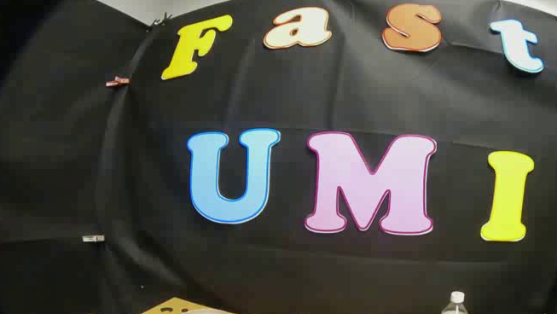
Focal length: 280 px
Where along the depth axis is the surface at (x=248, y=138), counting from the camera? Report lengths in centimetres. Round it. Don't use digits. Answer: eighty-nine centimetres
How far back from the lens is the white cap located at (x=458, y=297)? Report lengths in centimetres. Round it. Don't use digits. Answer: forty-one centimetres
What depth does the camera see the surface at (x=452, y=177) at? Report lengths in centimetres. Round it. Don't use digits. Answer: sixty-six centimetres
